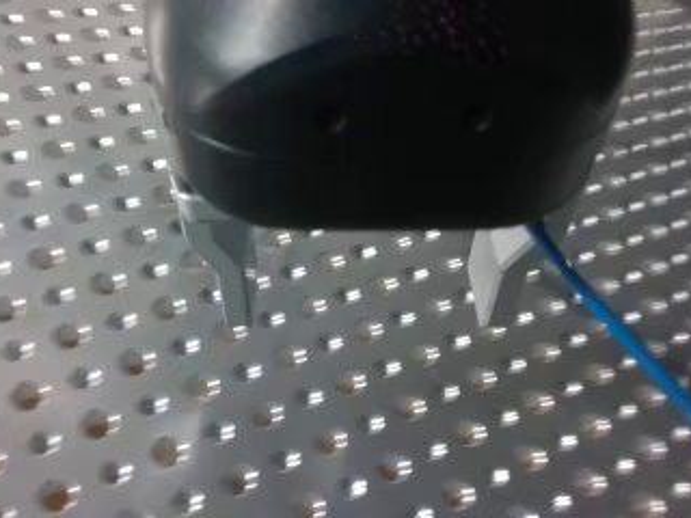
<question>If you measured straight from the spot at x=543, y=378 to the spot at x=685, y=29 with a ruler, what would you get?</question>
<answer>27.1 cm</answer>
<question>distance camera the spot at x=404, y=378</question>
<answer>20.6 cm</answer>
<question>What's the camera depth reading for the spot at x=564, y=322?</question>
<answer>23.8 cm</answer>
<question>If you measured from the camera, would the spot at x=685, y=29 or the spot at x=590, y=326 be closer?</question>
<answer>The spot at x=590, y=326</answer>
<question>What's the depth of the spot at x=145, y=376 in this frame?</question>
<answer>18.4 cm</answer>
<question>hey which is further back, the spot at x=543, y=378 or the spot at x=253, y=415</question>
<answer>The spot at x=543, y=378</answer>
